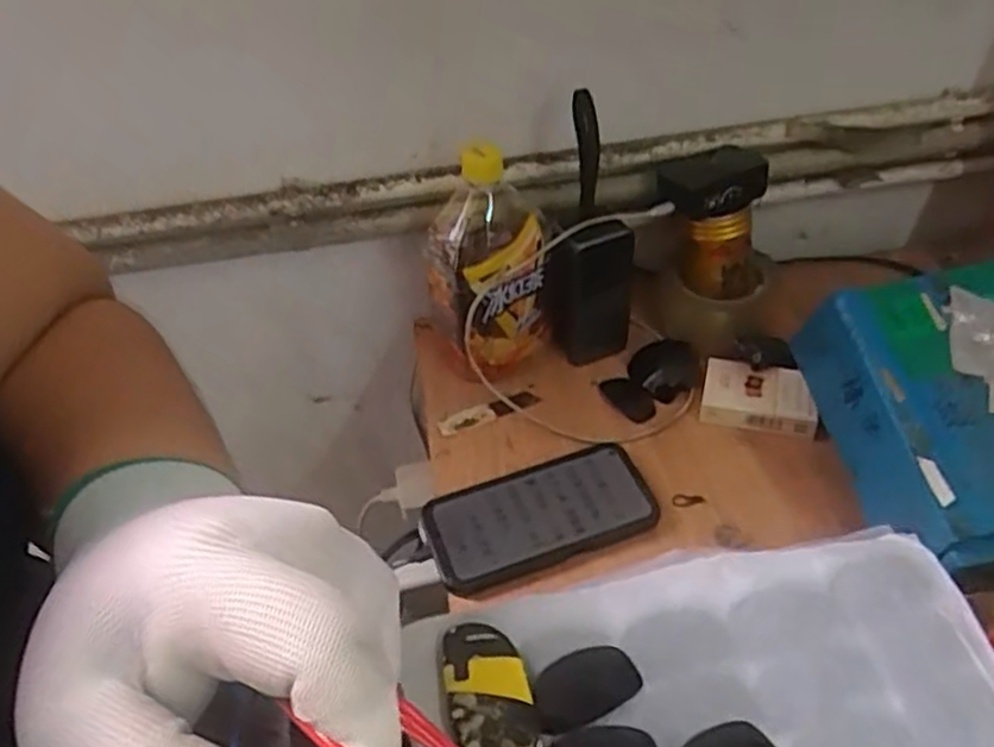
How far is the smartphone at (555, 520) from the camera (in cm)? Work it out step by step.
Edge pixels: (432, 554), (643, 478)
Real span across the line of sight ≈ 16.3 cm
Span in the image = √((643 - 432)² + (554 - 478)²) = 224 px
Focal length ≈ 830 px
Distance = focal length × real span / span in the image = 830 × 16.3 / 224 = 60.4 cm
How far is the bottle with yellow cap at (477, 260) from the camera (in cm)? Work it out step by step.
Edge pixels: (492, 143), (483, 367)
Real span across the line of sight ≈ 18.0 cm
Span in the image = √((492 - 483)² + (367 - 143)²) = 224 px
Distance = focal length × real span / span in the image = 830 × 18.0 / 224 = 66.7 cm
